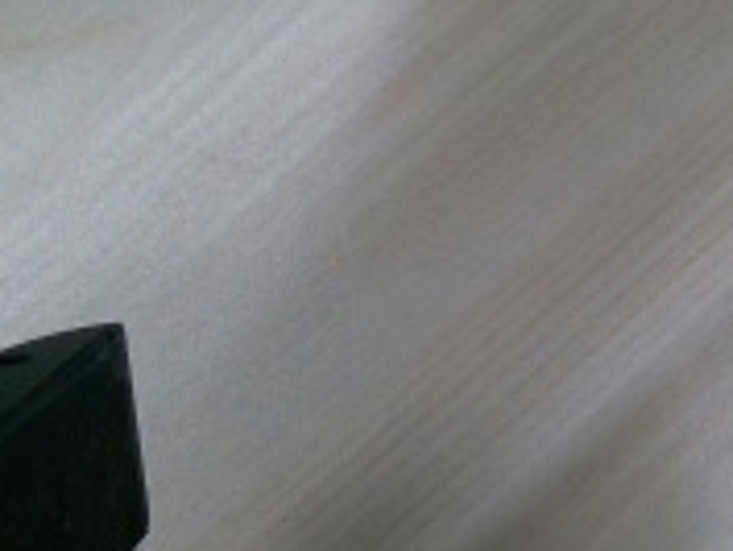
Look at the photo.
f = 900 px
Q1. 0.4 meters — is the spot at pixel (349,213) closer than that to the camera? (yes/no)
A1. Yes

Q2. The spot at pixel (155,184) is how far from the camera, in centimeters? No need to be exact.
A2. 15

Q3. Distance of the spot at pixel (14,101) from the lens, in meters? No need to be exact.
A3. 0.15

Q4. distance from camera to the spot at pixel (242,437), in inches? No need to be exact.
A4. 5

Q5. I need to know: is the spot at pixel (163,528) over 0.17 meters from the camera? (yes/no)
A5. No

